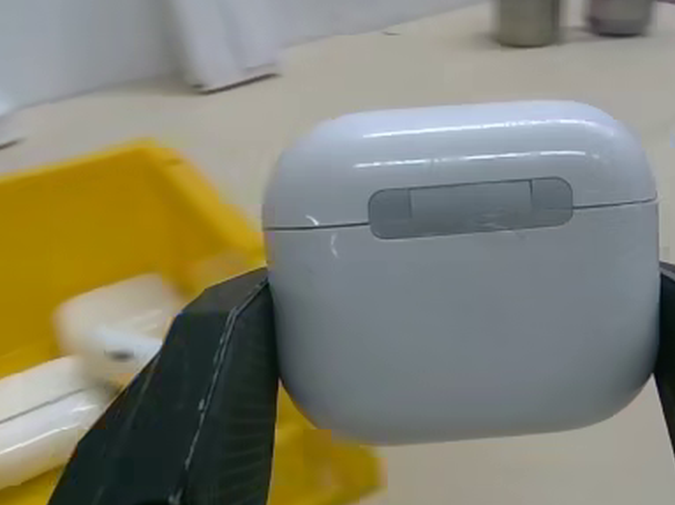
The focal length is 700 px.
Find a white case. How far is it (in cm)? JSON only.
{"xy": [464, 250], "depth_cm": 8.7}
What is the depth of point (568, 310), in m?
0.09
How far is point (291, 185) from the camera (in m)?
0.09
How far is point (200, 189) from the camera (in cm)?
25.9
